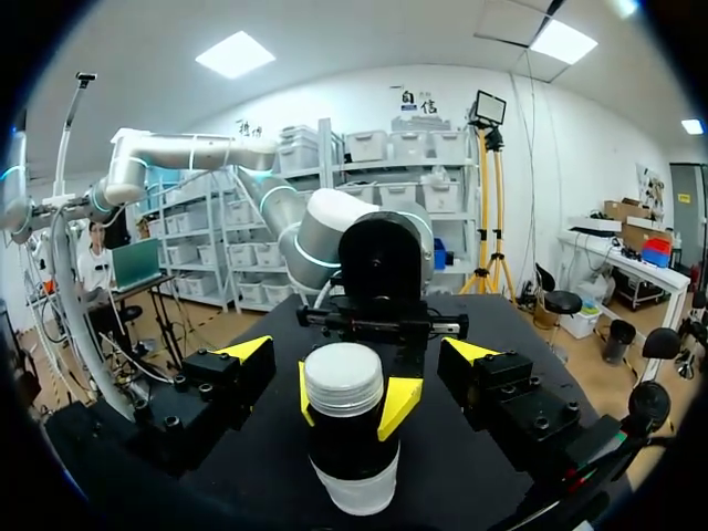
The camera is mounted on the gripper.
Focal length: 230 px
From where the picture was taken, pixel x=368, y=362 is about 106 mm away.
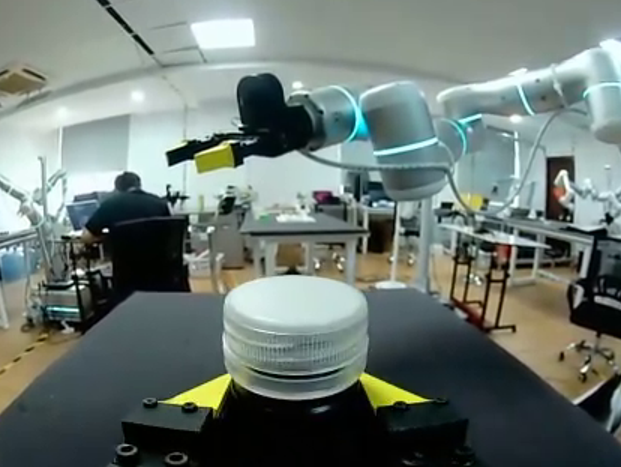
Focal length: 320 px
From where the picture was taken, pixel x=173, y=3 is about 1712 mm away.
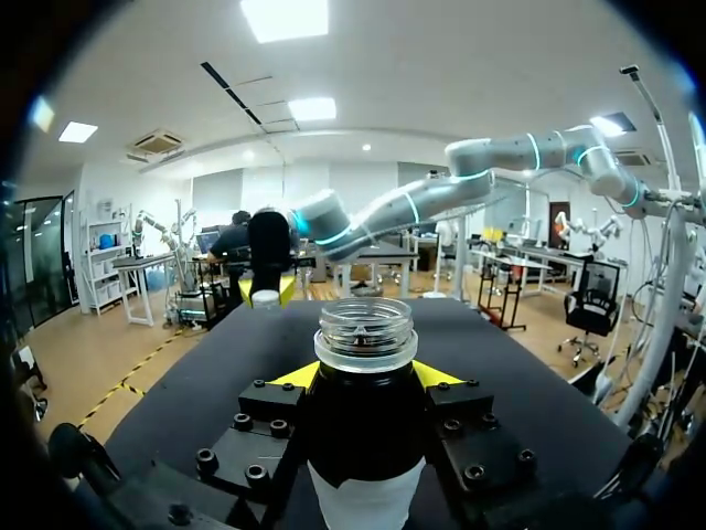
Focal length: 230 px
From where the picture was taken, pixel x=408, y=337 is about 97 mm away.
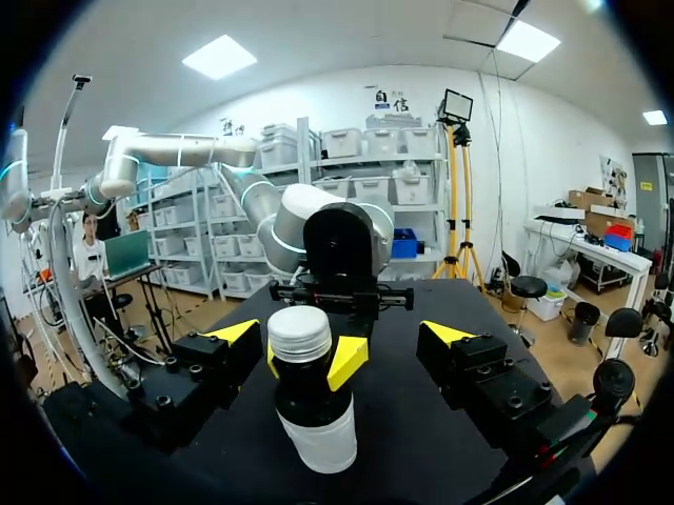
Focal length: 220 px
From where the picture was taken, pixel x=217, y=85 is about 1857 mm away.
